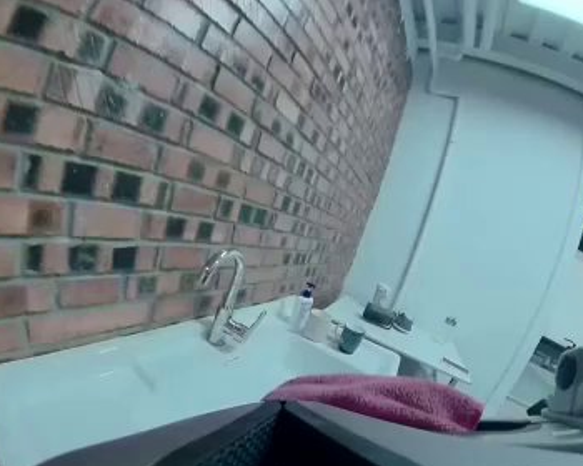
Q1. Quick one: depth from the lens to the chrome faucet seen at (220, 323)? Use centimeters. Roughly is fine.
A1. The chrome faucet seen at (220, 323) sits about 56 cm away.

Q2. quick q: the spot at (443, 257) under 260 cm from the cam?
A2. Yep

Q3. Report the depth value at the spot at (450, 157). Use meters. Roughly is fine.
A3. Close to 1.59 m.

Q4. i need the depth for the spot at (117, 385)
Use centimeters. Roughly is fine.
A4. Around 31 cm.

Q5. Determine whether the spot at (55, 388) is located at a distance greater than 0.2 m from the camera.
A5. Yep

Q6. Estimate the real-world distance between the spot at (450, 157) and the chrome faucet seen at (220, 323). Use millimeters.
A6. roughly 1783 mm

